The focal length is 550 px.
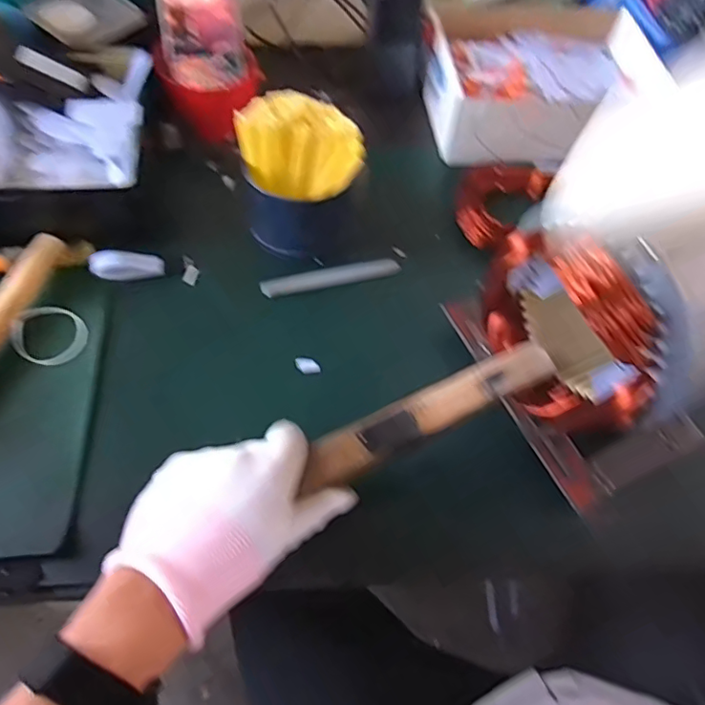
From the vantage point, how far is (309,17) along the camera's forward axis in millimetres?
678

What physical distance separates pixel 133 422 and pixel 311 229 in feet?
0.81

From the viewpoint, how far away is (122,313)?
496 mm

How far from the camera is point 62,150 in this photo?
1.761ft

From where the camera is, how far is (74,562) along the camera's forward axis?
389 mm

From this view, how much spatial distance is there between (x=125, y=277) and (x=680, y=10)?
26.89 inches

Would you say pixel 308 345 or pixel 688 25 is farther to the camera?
pixel 688 25

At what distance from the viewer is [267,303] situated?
514 millimetres

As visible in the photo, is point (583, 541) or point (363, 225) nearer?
point (583, 541)

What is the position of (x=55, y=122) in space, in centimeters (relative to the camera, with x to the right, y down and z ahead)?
(-28.9, -22.3, 54.7)

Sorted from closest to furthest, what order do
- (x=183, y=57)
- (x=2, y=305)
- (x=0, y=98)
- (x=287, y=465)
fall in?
(x=287, y=465) → (x=2, y=305) → (x=0, y=98) → (x=183, y=57)

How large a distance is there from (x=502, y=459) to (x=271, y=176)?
0.33m

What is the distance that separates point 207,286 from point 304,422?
16.0 cm

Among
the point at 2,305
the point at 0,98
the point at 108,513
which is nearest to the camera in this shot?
the point at 108,513

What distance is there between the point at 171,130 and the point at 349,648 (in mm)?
571

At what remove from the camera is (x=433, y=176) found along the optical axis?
628 millimetres

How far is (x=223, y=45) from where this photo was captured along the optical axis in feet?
2.02

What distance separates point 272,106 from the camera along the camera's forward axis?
1.649 feet

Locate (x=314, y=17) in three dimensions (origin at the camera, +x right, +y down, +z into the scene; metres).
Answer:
(-0.045, -0.402, 0.679)

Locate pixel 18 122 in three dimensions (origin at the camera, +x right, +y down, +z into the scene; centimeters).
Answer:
(-32.6, -22.4, 54.9)

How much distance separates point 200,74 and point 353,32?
0.20m

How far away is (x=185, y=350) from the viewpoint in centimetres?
48.3
